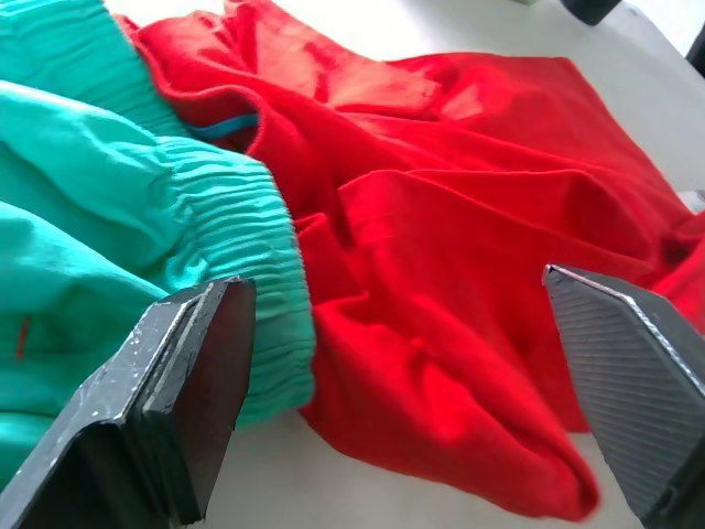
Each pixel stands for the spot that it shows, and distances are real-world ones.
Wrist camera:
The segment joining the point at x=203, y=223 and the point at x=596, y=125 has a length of 11.3 inches.
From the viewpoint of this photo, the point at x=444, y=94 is 9.4 inches away.
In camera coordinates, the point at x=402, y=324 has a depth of 4.5 inches.
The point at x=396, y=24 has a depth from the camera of 10.2 inches.
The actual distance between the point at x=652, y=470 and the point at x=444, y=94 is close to 8.4 inches.
